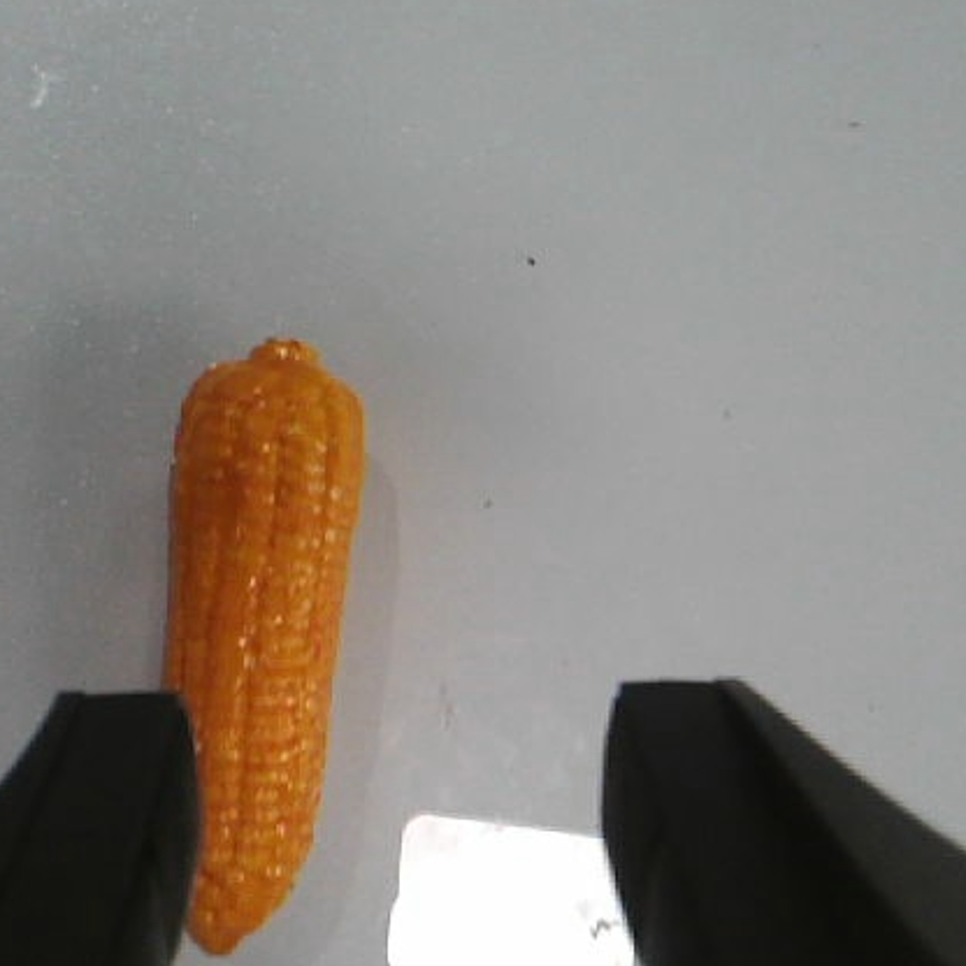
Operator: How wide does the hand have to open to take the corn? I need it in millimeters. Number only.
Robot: 38
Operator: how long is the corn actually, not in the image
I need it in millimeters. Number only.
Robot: 139
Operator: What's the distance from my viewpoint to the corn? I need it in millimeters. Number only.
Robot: 248
